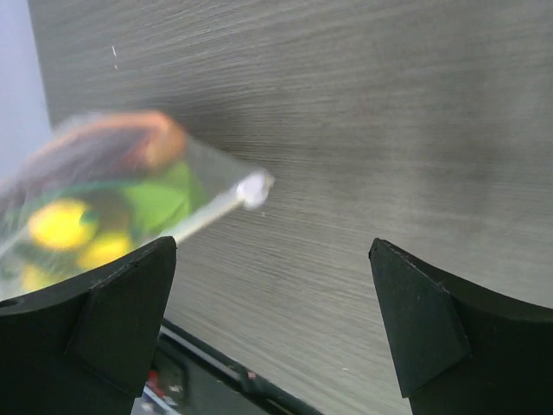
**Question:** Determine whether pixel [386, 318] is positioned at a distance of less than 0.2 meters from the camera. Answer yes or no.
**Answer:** Yes.

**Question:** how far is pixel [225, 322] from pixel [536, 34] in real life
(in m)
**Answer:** That's roughly 0.340 meters.

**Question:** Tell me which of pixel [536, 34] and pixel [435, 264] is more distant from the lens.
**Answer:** I think pixel [435, 264].

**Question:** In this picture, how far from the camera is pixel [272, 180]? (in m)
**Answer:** Estimated at 0.279 meters.

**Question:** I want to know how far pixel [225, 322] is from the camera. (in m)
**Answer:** Roughly 0.362 meters from the viewpoint.

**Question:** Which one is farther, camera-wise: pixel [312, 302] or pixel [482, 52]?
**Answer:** Pixel [312, 302] is farther.

